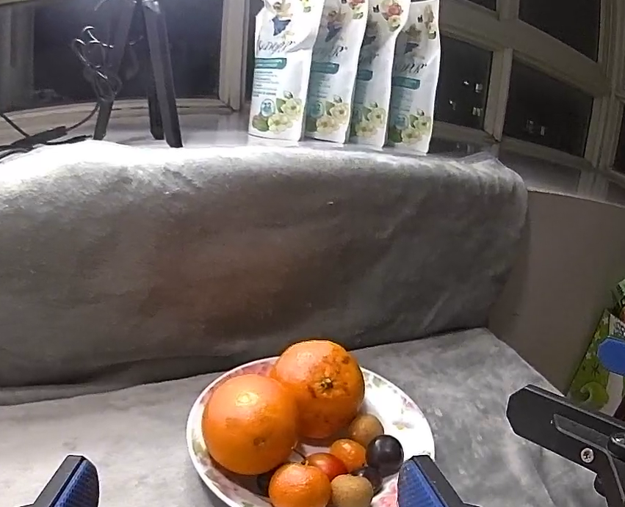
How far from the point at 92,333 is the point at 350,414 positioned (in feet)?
0.691

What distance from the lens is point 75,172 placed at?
11.60 inches

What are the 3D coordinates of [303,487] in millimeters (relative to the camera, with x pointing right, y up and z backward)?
(-2, -131, -231)

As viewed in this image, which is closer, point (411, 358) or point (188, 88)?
point (411, 358)

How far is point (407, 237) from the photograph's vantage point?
43.9 cm

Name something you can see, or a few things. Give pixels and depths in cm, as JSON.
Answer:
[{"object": "grey blanket", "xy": [36, 439], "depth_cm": 27.7}]

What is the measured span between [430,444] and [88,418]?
0.875ft

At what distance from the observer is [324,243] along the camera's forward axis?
39.7cm

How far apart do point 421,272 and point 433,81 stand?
0.929 ft

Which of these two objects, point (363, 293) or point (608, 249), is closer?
point (363, 293)

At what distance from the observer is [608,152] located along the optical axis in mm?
1667

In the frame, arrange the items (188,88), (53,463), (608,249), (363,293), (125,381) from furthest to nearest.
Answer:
(188,88) > (608,249) > (363,293) > (125,381) > (53,463)

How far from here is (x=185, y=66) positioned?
103.0cm

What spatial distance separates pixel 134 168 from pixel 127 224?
0.043m

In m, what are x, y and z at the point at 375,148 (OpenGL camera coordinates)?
(0.086, 0.142, -0.593)

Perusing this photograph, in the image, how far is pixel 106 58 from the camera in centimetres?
37.1

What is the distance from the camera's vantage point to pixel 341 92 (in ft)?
1.794

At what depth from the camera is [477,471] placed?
0.309m
